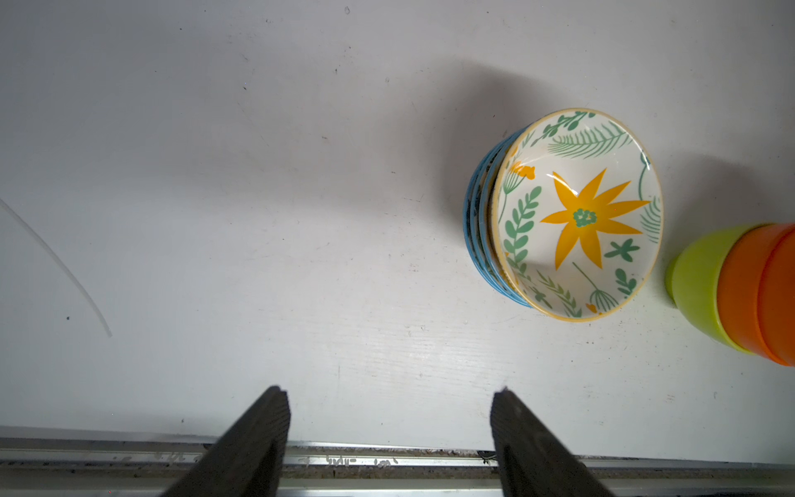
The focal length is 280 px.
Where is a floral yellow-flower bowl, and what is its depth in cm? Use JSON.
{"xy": [575, 214], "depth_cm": 21.6}
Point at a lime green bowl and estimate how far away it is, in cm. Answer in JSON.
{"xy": [694, 270], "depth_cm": 25.9}
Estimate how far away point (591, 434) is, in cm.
29.1
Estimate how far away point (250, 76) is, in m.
0.221
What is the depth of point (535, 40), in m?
0.259
